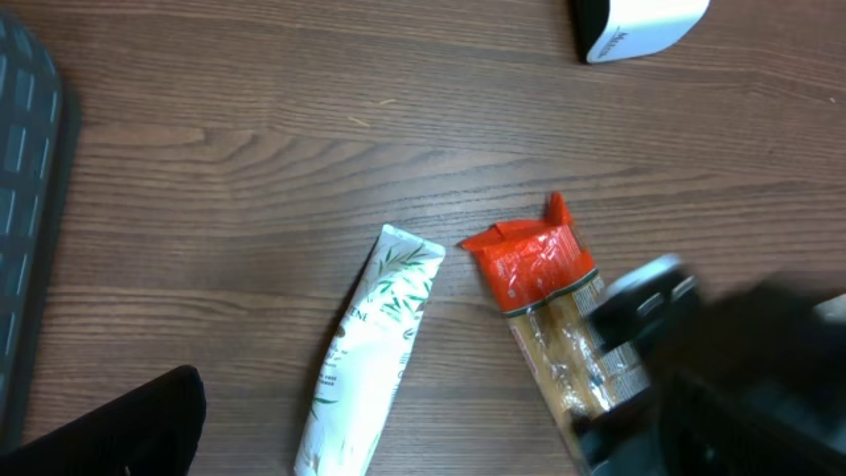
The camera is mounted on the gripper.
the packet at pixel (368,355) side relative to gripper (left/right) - left
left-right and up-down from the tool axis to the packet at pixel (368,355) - left: 3.9 centimetres, down: 12.7 centimetres
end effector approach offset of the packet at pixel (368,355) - 15.7 centimetres
